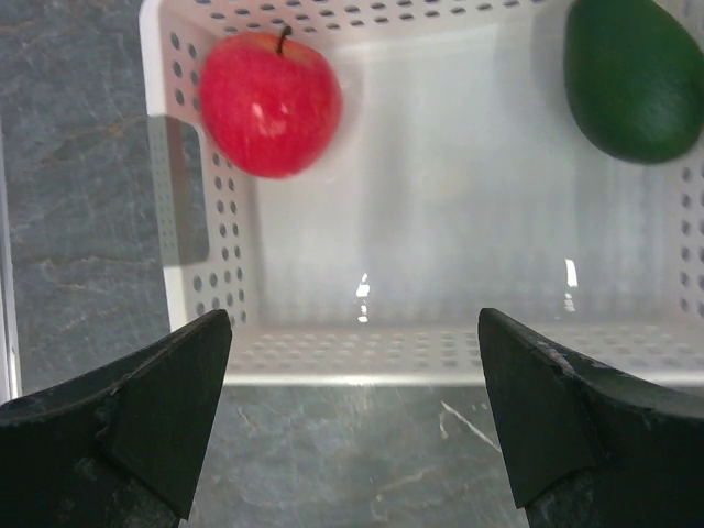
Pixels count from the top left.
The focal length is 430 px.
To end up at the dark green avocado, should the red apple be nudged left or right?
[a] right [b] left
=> a
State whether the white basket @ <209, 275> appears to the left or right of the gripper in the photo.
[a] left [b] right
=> a
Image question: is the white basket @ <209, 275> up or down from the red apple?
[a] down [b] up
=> a
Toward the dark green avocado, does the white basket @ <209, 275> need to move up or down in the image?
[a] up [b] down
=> a
